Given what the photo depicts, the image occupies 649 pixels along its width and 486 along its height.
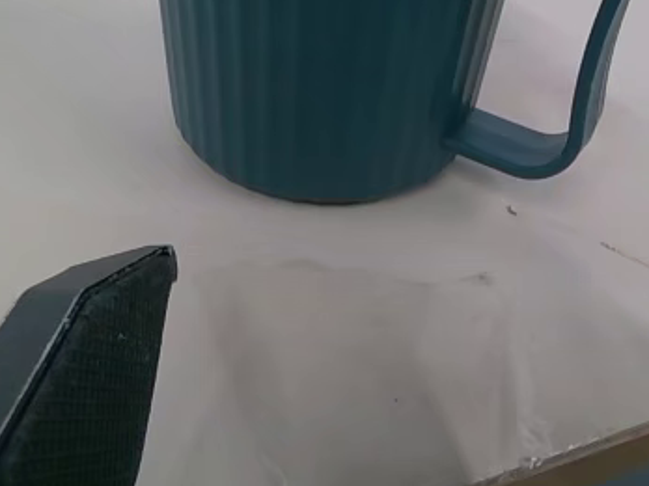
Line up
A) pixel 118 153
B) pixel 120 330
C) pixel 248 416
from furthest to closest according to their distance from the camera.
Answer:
pixel 118 153, pixel 248 416, pixel 120 330

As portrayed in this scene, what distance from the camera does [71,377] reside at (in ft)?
0.228

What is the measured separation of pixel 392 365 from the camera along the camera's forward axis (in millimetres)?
143

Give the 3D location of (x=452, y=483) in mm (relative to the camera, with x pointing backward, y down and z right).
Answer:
(-127, 42, 22)

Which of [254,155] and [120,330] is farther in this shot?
[254,155]

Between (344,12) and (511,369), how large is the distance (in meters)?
0.076

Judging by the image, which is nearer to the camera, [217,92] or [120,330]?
[120,330]

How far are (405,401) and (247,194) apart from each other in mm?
66

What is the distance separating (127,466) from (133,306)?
18 millimetres

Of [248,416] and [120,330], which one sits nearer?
[120,330]

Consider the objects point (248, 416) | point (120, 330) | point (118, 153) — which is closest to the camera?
point (120, 330)

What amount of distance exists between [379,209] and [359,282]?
24 millimetres

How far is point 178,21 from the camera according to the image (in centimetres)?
15.6

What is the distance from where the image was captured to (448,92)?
15.6 cm

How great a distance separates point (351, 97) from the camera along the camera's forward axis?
151 mm

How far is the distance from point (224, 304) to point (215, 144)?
0.131 ft

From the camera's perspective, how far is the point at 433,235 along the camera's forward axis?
6.70 inches

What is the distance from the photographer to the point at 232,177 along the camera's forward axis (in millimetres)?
174

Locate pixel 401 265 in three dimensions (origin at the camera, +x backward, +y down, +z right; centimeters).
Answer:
(-16.3, 0.5, 1.7)

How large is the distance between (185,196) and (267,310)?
0.132 feet

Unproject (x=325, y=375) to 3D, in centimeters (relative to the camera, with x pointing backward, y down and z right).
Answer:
(-14.0, 2.5, 0.0)

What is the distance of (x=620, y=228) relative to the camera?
0.578 feet

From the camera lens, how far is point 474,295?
0.517ft
